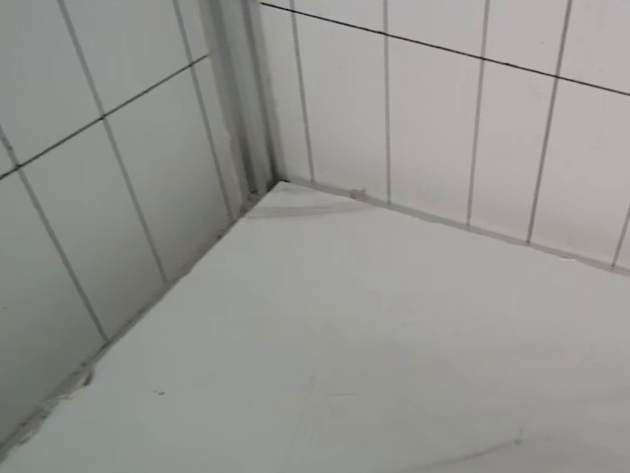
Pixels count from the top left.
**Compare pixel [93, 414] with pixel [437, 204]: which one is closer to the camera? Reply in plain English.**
Of pixel [437, 204] and pixel [93, 414], the one nearer the lens is pixel [93, 414].

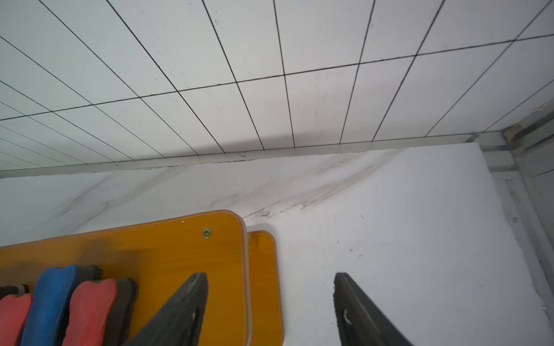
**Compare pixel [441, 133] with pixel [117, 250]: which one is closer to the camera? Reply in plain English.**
Of pixel [117, 250] and pixel [441, 133], the one nearer the lens is pixel [117, 250].

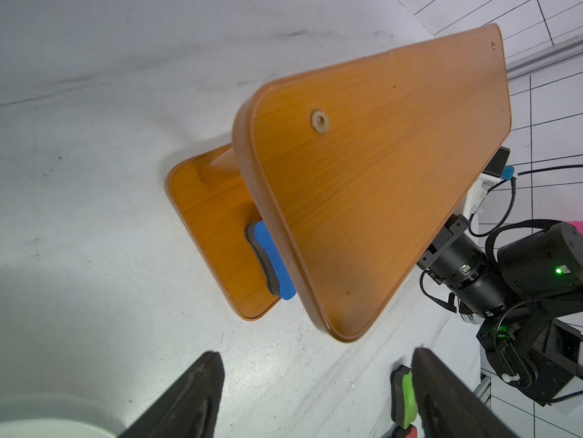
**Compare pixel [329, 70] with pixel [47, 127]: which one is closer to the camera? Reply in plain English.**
Of pixel [47, 127] and pixel [329, 70], the one nearer the lens is pixel [329, 70].

